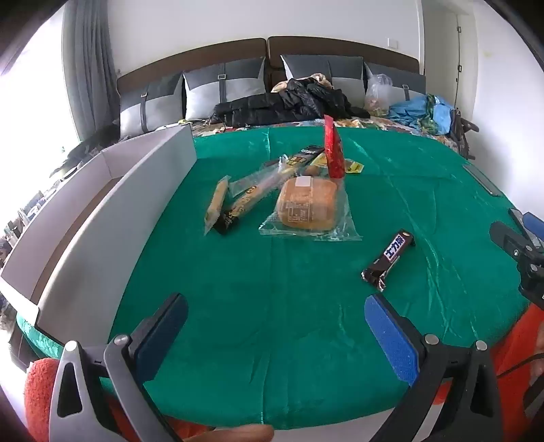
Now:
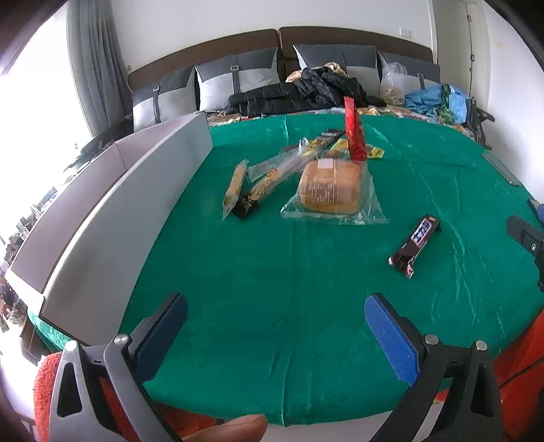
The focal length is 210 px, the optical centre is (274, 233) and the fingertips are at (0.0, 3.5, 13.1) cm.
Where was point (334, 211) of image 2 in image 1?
[309, 229]
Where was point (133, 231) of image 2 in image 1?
[121, 245]
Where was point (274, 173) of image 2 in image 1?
[254, 190]
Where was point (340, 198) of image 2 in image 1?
[315, 216]
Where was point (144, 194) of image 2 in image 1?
[131, 209]
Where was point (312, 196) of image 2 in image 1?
[289, 214]
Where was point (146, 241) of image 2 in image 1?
[131, 255]
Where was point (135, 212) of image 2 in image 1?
[122, 226]
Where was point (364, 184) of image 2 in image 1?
[339, 202]
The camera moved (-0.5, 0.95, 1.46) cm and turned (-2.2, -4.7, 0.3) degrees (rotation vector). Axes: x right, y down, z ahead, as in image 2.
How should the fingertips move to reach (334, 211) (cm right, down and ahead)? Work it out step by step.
Same point in image 1: (309, 229)
Lens distortion: small
With the camera's turn undone = (309, 229) rotated by (2.2, 4.7, -0.3) degrees = (327, 221)
Shift in y = 221 - 211 = 10 px
Pixels from centre = 221 - 233 = -12 px
Depth = (focal length * move down - pixels from centre * move ahead) / shift = (210 * 0.95 - (-12) * 1.46) / 10 = (199.5 - (-17.52)) / 10 = 217.02 / 10 = 21.7 cm
Right of the camera: about 6.5 cm
Down from the camera: about -2.4 cm
Offset = (right, down, depth) - fingertips = (6.5, -2.4, 21.7) - (0.0, 3.5, 13.1) = (6.5, -5.9, 8.6) cm
Between the fingers? no
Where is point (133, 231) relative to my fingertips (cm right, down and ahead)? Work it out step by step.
Same point in image 1: (121, 245)
Lens distortion: too large to triangulate
Estimated depth: about 21.8 cm
Right of the camera: about -17.4 cm
Down from the camera: about -0.3 cm
Offset = (right, down, depth) - fingertips = (-17.4, -0.3, 21.8) - (0.0, 3.5, 13.1) = (-17.4, -3.8, 8.7) cm
Between the fingers? no
